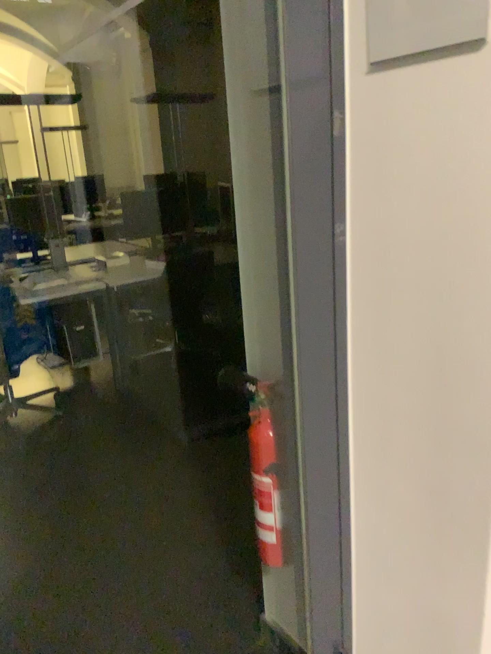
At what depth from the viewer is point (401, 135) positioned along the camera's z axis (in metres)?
0.89

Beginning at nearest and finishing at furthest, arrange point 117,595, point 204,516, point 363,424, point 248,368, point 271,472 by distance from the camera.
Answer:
point 363,424
point 271,472
point 248,368
point 117,595
point 204,516

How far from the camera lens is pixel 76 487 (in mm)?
2576

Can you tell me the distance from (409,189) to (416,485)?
1.82ft

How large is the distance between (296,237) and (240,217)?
44cm

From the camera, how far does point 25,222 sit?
4.24 meters

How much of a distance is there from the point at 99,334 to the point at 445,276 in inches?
122

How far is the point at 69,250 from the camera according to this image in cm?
419

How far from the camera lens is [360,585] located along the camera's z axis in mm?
1214

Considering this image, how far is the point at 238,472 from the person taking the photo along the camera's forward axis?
2619mm

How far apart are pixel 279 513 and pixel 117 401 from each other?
236 cm

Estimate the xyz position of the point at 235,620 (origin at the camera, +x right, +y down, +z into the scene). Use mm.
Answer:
(-30, 988, 1783)

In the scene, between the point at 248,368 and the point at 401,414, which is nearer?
the point at 401,414

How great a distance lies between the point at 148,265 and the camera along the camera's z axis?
13.0ft

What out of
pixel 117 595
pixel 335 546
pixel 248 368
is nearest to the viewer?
pixel 335 546

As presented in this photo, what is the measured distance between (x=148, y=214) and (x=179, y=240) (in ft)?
1.10

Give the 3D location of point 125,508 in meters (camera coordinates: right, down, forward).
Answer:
(-0.53, 0.83, 2.40)

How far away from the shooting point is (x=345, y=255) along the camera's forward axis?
3.44 feet

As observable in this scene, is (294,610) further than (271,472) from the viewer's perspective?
Yes

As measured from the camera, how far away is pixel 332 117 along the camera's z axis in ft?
3.24

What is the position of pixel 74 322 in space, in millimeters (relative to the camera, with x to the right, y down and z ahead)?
(-1135, 14, 3625)

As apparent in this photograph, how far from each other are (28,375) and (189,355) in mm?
1218

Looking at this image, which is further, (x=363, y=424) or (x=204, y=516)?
(x=204, y=516)
